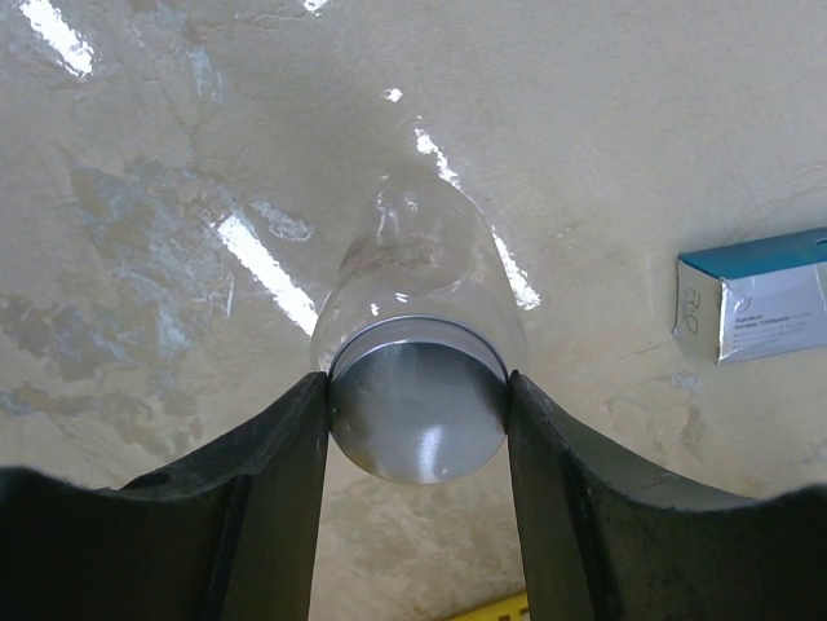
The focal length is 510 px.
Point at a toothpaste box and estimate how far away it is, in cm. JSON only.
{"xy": [757, 311], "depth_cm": 24.8}
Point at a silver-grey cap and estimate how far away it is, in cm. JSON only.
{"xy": [418, 414], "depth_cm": 14.0}
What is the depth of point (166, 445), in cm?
29.6
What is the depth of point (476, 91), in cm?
24.1
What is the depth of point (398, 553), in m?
0.34
